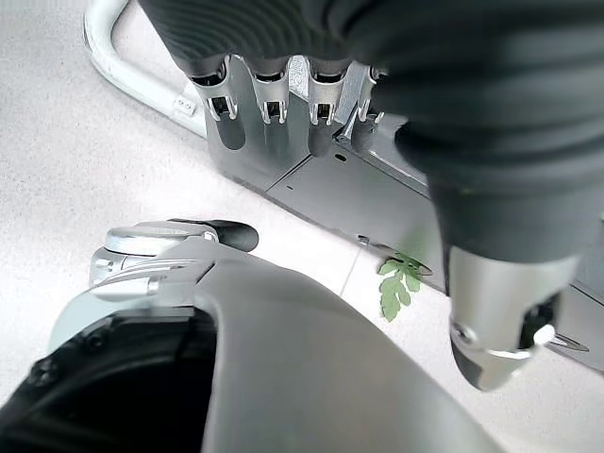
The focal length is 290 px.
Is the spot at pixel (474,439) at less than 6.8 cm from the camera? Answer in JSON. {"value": false}
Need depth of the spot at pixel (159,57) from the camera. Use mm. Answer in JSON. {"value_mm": 540}
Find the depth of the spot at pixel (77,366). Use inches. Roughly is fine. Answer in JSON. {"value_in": 4}
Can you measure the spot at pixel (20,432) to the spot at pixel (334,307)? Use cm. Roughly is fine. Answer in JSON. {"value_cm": 11}
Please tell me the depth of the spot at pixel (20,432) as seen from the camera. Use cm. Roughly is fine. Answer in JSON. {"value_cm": 8}
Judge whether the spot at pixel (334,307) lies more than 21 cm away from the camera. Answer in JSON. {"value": false}
